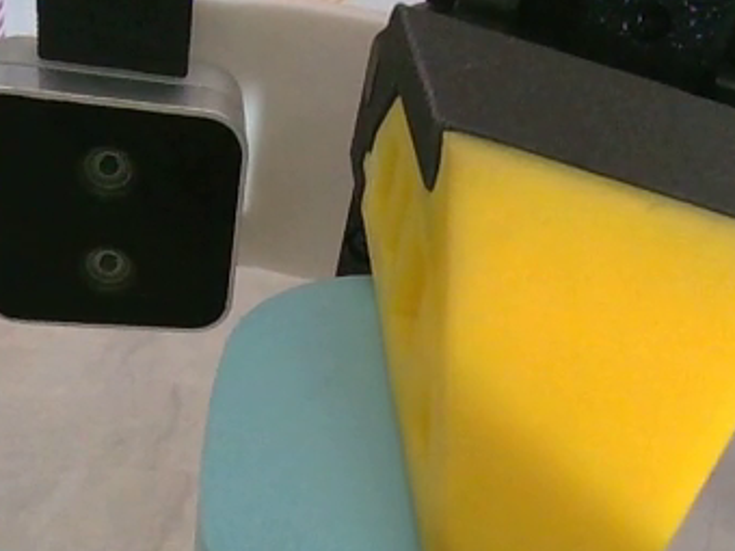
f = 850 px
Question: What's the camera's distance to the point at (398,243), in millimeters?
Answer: Approximately 85 mm.

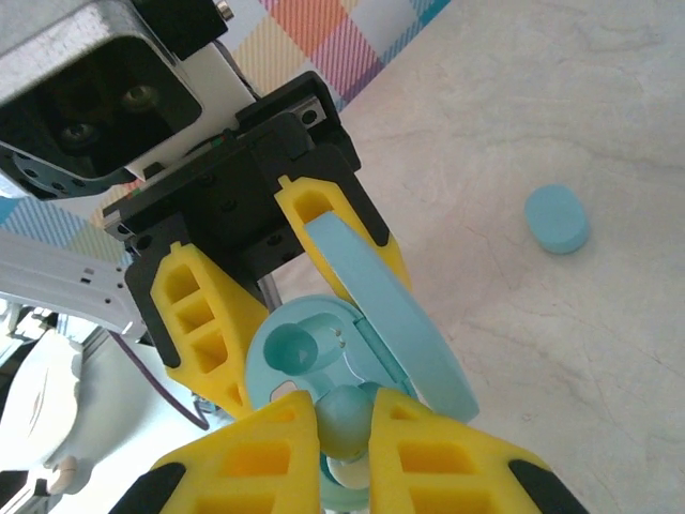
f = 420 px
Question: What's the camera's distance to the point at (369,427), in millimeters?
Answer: Approximately 84 mm.

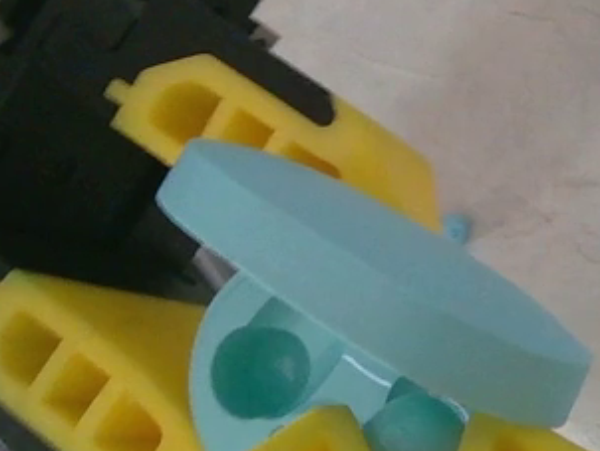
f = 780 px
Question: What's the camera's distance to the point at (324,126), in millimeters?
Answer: Approximately 126 mm.

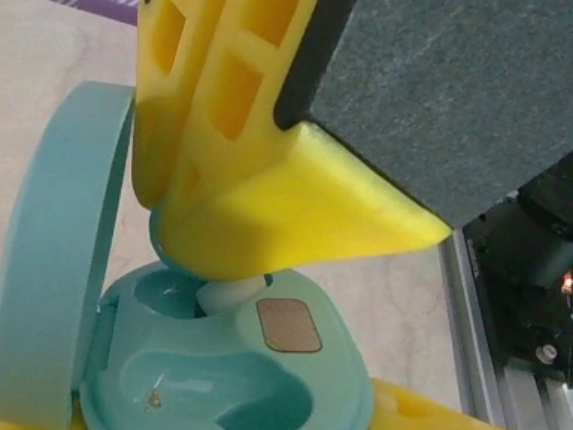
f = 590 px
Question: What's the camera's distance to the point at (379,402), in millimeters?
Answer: Approximately 79 mm.

